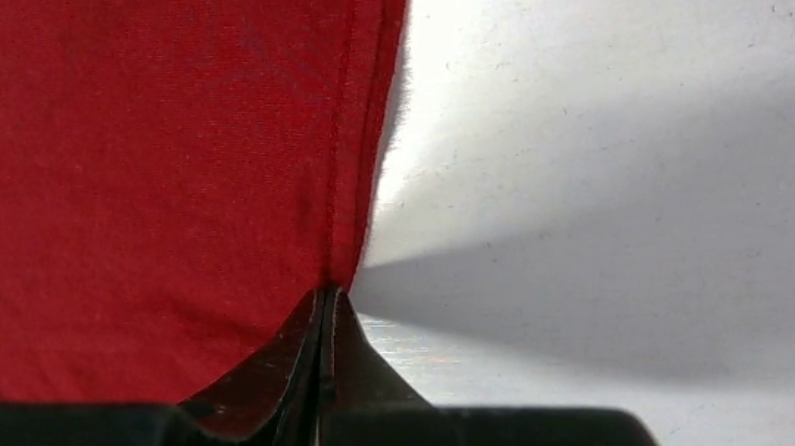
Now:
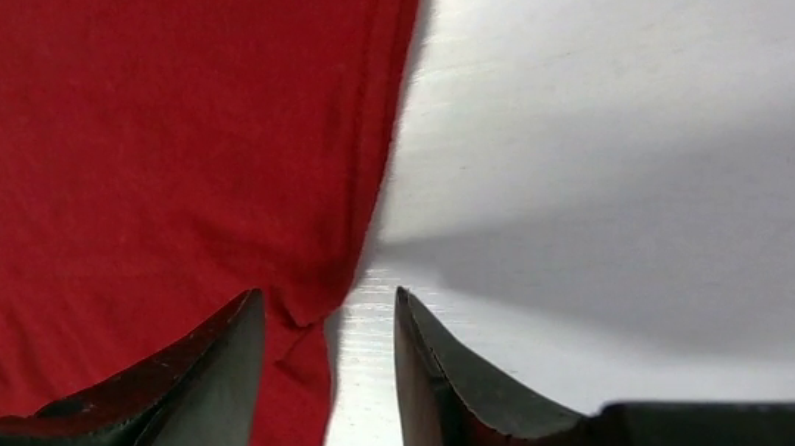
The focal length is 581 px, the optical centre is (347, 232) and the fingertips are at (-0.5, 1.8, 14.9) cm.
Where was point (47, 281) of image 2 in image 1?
[23, 354]
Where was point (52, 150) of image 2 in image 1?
[22, 229]
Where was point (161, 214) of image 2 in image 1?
[136, 293]
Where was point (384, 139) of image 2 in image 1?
[357, 227]
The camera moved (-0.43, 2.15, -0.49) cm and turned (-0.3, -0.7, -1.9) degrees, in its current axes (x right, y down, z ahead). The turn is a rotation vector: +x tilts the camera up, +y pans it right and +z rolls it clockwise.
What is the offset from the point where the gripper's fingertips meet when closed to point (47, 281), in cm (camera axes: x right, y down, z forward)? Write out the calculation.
In image 1: (23, 354)
Lens distortion: small
Corrected for the turn = (23, 354) rotated by (0.3, 0.7, 1.9) degrees = (29, 339)
Shift in y = 339 − 281 = 58 px
Pixels from centre = 339 − 232 = 107 px
Depth = (focal length × move down − pixels from centre × move ahead) / shift = (581 × 2.15 − 107 × (-0.49)) / 58 = (1249.15 − (-52.43)) / 58 = 1301.58 / 58 = 22.4 cm
Right of the camera = (x − centre x) × depth / focal length = (47 − 347) × 22.4 / 581 = -11.6 cm
Down from the camera = (y − centre y) × depth / focal length = (281 − 232) × 22.4 / 581 = 1.9 cm
Offset = (right, down, depth) − fingertips = (-11.6, 1.9, 22.4) − (-0.5, 1.8, 14.9) = (-11.1, 0.1, 7.5) cm
Between the fingers? no
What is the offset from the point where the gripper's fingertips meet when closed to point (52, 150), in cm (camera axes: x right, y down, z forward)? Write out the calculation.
In image 1: (22, 229)
Lens distortion: small
Corrected for the turn = (22, 229) rotated by (0.3, 0.7, 1.9) degrees = (32, 215)
Shift in y = 215 − 150 = 65 px
Pixels from centre = 215 − 232 = -17 px
Depth = (focal length × move down − pixels from centre × move ahead) / shift = (581 × 2.15 − (-17) × (-0.49)) / 65 = (1249.15 − 8.33) / 65 = 1240.82 / 65 = 19.1 cm
Right of the camera = (x − centre x) × depth / focal length = (52 − 347) × 19.1 / 581 = -9.7 cm
Down from the camera = (y − centre y) × depth / focal length = (150 − 232) × 19.1 / 581 = -2.7 cm
Offset = (right, down, depth) − fingertips = (-9.7, -2.7, 19.1) − (-0.5, 1.8, 14.9) = (-9.2, -4.5, 4.2) cm
Between the fingers? no
